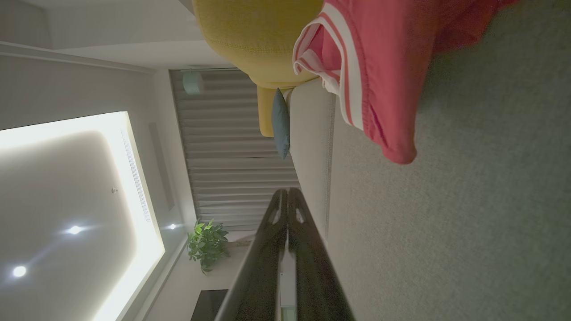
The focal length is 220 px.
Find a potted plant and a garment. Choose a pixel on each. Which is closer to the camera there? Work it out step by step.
Potted plant: pixel (207, 244), depth ≈ 351.4 cm
Garment: pixel (369, 43), depth ≈ 12.8 cm
Compare the depths: 12.8 < 351.4
Closer: garment
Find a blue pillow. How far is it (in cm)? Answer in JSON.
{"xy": [280, 115], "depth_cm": 174.9}
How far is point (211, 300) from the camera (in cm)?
288.9
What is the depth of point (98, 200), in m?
2.505
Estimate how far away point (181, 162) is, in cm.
388.4
